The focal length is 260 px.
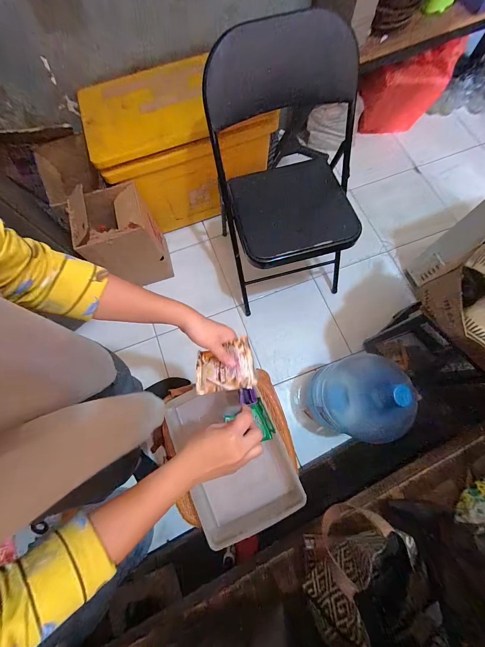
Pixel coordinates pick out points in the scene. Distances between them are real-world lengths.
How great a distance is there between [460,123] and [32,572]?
227.0cm

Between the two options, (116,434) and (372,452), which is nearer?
(116,434)

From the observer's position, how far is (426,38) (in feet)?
3.33

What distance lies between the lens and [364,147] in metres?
1.39

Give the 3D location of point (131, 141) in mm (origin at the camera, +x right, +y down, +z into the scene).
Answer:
(-451, -743, 1052)

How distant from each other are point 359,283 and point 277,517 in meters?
1.07

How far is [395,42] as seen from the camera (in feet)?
3.33

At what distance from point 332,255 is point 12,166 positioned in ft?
4.60

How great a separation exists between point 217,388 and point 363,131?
5.302ft

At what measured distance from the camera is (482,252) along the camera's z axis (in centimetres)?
52.6

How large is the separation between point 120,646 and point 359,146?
202.8 cm

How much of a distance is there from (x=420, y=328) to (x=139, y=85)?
1.48m

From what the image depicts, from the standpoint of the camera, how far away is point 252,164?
3.771ft

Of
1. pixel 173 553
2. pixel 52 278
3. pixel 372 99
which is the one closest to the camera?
pixel 52 278

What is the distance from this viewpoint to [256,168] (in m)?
1.16

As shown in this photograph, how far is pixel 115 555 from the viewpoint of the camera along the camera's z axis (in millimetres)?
290

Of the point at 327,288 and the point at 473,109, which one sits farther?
the point at 473,109

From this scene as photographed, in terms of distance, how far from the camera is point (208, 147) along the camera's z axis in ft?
3.18

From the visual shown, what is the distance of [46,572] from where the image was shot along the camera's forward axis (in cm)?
25.7

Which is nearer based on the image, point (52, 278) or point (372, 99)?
point (52, 278)

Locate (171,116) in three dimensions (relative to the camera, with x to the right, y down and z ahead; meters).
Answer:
(-0.269, -0.777, 0.974)

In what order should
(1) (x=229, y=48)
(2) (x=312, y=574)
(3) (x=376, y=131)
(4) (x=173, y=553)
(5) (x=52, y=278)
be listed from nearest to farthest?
(5) (x=52, y=278)
(2) (x=312, y=574)
(1) (x=229, y=48)
(4) (x=173, y=553)
(3) (x=376, y=131)

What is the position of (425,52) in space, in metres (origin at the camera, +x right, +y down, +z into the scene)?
(0.725, -1.076, 1.047)
